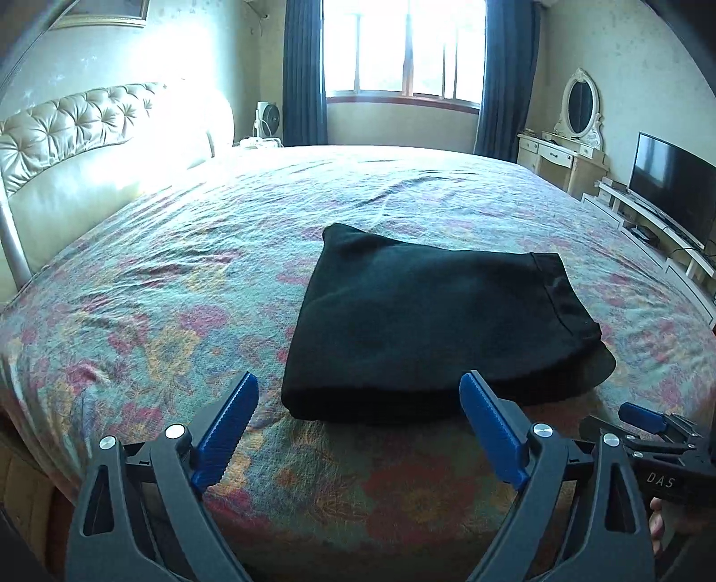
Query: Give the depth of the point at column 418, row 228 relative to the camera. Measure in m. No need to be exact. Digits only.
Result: 0.47
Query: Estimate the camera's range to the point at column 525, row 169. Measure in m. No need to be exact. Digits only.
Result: 1.26
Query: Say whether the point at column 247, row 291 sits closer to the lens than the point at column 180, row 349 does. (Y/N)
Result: N
